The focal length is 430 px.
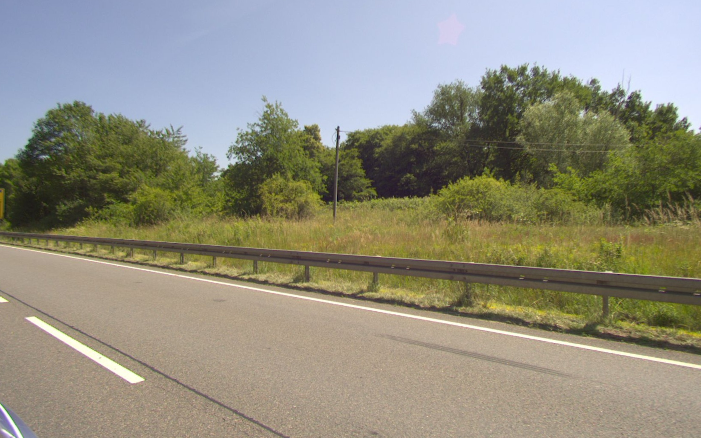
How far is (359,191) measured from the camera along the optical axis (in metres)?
46.4

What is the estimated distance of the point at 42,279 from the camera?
10771mm

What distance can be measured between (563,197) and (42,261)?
2455cm

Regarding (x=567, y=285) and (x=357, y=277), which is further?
(x=357, y=277)

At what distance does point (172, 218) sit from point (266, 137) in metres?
8.68

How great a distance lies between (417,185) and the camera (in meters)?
46.1

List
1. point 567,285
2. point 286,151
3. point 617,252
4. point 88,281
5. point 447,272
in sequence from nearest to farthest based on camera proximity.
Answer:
point 567,285 → point 447,272 → point 617,252 → point 88,281 → point 286,151

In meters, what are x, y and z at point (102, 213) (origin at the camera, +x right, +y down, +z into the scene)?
(-20.63, -0.47, 35.37)

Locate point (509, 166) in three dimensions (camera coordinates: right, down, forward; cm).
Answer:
(1707, -549, 4563)

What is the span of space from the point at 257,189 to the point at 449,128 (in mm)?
25499

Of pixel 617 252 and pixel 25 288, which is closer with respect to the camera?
pixel 617 252

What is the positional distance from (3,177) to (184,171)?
1419 inches

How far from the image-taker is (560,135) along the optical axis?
35.8 metres

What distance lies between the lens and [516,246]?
31.8 feet

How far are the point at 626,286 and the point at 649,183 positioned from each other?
83.6 ft

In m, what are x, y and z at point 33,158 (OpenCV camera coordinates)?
(-27.58, -5.15, 36.90)

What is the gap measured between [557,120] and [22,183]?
52.8 meters

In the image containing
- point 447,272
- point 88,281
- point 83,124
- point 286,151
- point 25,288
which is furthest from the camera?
point 83,124

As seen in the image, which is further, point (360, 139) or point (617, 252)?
point (360, 139)

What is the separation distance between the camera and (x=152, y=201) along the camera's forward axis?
83.0ft

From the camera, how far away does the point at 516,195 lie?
24.2 metres

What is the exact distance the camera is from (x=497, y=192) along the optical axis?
24116mm

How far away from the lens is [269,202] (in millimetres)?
25762
